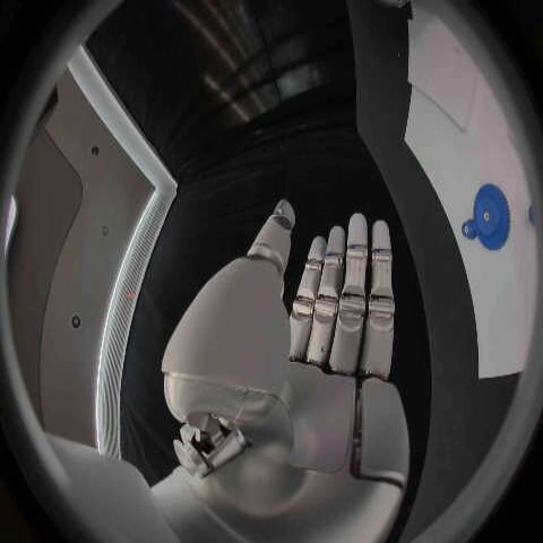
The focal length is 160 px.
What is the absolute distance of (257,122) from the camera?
1.106 metres

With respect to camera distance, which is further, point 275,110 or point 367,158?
point 275,110

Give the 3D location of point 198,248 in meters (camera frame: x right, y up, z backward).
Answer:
(-0.520, 0.136, -0.992)

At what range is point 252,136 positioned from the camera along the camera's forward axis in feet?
3.894

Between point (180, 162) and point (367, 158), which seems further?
point (180, 162)

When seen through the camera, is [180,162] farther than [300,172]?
Yes

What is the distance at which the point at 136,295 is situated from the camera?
3.701 feet

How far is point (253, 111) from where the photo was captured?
102.9cm

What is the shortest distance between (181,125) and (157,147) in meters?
0.464

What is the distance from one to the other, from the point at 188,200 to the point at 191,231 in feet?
1.338

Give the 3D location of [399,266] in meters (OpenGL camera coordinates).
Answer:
(0.481, 0.019, -0.469)

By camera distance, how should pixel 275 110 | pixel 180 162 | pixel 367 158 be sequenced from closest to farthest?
pixel 367 158 → pixel 275 110 → pixel 180 162

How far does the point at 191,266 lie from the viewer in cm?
95.8

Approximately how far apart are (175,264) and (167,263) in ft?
0.438

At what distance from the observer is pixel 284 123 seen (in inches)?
42.40

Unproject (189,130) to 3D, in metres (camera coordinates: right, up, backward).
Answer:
(-0.829, 1.125, -1.142)

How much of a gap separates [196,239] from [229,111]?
944mm

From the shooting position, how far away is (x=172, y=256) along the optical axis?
1101mm

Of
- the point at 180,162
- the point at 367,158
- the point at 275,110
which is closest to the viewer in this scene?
the point at 367,158

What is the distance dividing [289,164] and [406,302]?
36.14 inches

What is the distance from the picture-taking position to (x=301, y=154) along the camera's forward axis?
0.932 m

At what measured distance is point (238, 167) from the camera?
114.7 cm

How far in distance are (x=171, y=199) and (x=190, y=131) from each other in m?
0.666
